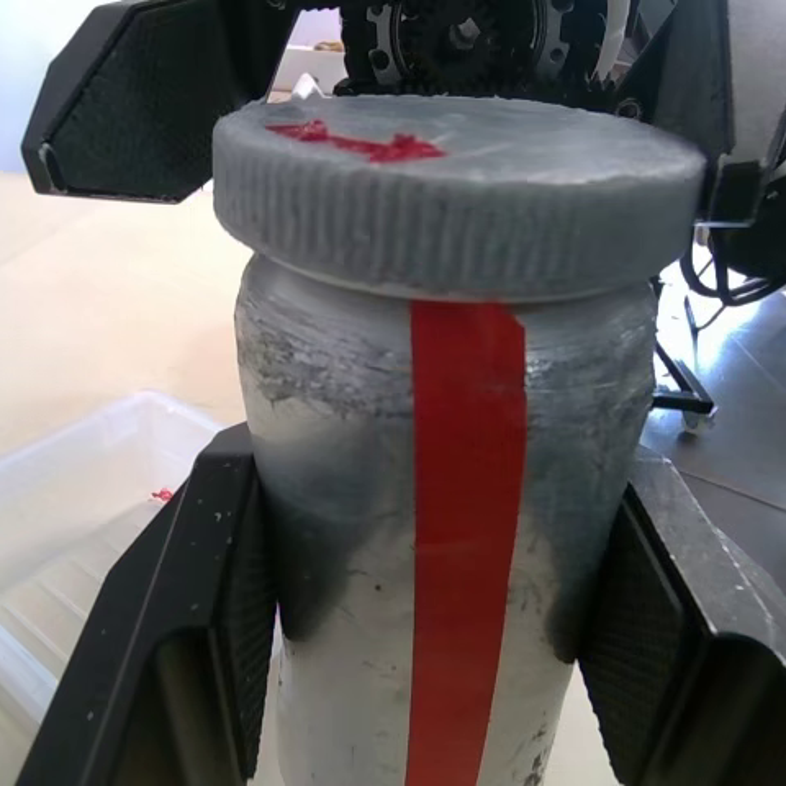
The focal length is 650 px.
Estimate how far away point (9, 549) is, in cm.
22.2
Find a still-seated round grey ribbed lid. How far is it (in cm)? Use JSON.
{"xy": [619, 189], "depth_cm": 5.4}
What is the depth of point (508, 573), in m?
0.07
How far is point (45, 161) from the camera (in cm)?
7.2
